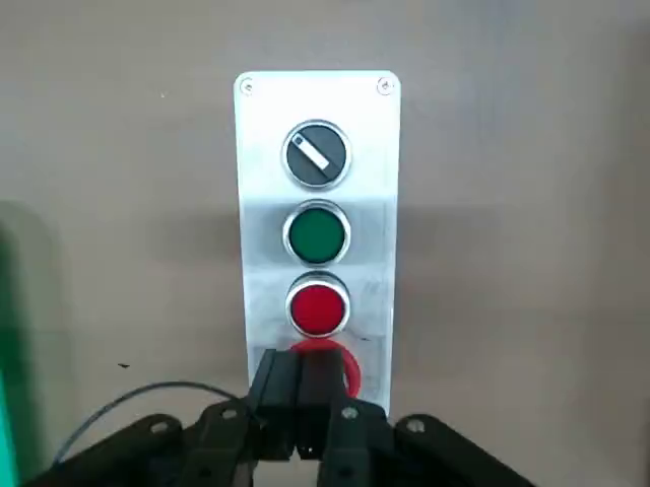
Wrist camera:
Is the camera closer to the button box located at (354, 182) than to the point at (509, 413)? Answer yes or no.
Yes.
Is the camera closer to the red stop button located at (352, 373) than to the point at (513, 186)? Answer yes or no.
Yes.
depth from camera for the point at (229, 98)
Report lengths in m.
About 0.230 meters.
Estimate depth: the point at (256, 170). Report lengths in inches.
About 6.7 inches.
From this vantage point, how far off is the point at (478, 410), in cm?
About 26.9 centimeters.
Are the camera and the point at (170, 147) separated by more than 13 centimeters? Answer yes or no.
Yes.
